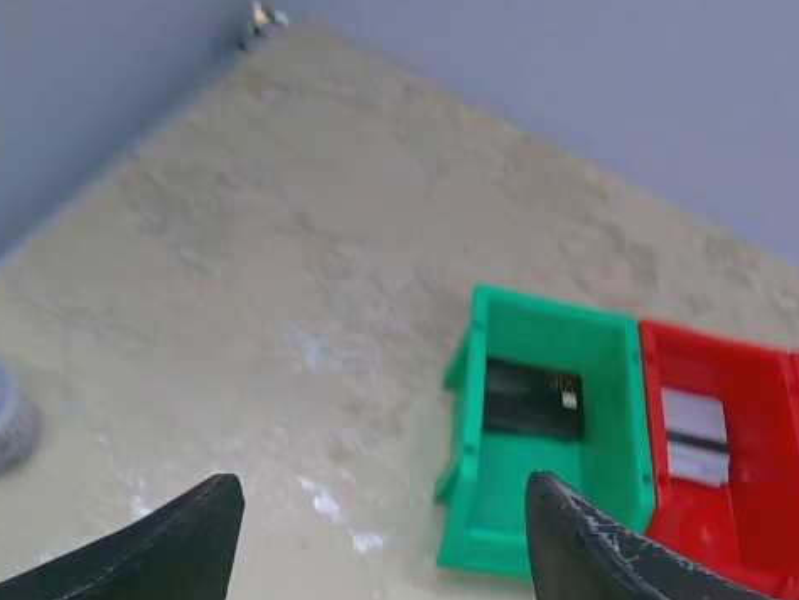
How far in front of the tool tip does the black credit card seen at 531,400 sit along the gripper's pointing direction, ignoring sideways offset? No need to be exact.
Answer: 24 cm
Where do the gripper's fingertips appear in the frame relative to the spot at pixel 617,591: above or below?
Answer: above
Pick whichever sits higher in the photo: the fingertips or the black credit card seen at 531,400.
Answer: the black credit card seen at 531,400
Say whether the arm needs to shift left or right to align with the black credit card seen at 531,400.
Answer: right
